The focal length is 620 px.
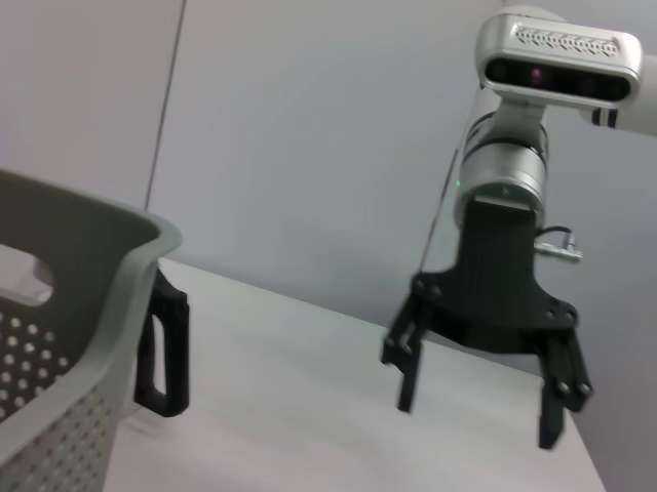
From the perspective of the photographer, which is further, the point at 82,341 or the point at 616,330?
the point at 616,330

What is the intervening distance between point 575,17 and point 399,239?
33.6 cm

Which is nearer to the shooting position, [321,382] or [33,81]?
[321,382]

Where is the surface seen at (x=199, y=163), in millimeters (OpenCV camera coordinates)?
(-164, -117, 841)

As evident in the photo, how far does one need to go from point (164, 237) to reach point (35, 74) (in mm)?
650

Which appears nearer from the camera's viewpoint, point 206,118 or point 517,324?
point 517,324

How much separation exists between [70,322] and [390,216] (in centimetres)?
56.3

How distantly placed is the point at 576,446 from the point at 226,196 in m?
0.52

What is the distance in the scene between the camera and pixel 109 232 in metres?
0.30

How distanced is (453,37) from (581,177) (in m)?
0.23

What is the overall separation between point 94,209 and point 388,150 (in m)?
0.55

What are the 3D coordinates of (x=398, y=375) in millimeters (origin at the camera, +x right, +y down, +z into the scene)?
(84, 138, 688)

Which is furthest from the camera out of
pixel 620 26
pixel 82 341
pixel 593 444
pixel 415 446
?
pixel 593 444

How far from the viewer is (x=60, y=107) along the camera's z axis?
0.80m

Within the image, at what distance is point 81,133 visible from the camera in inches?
31.81

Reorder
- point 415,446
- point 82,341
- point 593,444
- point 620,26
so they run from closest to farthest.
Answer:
point 82,341
point 415,446
point 620,26
point 593,444

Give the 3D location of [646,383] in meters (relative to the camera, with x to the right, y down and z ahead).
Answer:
(0.426, 0.176, 0.830)

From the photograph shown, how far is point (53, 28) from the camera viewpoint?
778 mm

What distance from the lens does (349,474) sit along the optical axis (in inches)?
18.97

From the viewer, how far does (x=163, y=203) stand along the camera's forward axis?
33.88 inches

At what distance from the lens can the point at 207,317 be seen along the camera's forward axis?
0.71 meters

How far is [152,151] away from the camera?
81.8 cm

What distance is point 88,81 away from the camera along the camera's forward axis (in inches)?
31.02
